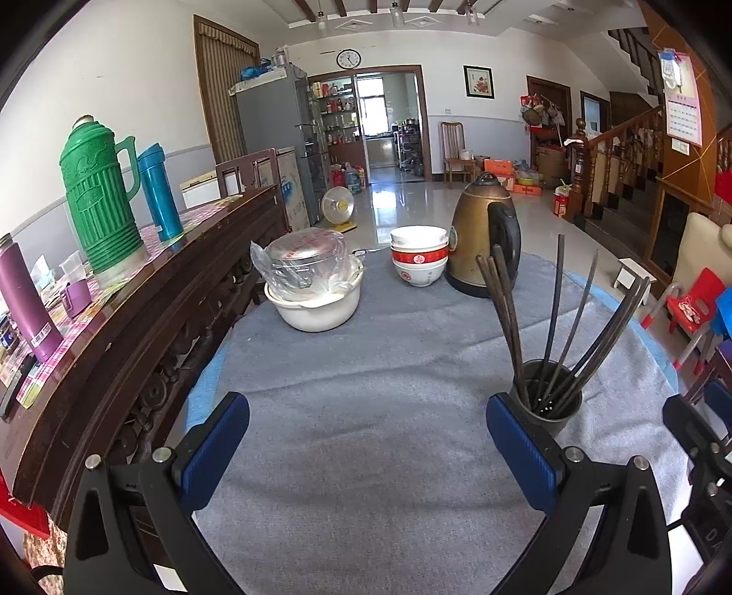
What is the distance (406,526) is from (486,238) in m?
0.452

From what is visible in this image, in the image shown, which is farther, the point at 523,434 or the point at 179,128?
the point at 179,128

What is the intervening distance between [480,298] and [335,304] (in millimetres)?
282

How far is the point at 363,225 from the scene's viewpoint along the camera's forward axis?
8.806ft

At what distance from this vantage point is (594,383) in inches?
12.29

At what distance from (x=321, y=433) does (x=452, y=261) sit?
39.9 cm

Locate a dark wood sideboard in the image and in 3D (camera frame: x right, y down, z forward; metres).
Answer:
[137, 348], at (-0.331, 0.049, 0.309)

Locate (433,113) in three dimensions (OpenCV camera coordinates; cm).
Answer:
(105.5, -310.5, 344.7)

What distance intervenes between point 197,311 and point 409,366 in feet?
1.289

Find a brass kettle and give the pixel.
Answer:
[487, 238]

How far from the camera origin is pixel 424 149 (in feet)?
12.621

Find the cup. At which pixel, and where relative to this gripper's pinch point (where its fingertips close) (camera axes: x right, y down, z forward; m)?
(549, 405), offset (0.197, 0.063, 0.112)

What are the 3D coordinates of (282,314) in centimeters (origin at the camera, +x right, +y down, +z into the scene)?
(-14.4, 0.0, 47.9)

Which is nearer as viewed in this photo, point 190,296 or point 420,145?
point 190,296

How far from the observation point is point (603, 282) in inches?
57.89

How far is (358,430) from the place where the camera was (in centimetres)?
33.3

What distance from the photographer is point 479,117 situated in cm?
337.5

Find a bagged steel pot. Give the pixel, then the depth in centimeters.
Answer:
[316,293], 43.5 centimeters

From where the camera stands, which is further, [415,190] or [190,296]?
[415,190]

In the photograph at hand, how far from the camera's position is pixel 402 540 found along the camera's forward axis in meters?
0.215

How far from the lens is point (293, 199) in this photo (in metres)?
2.129
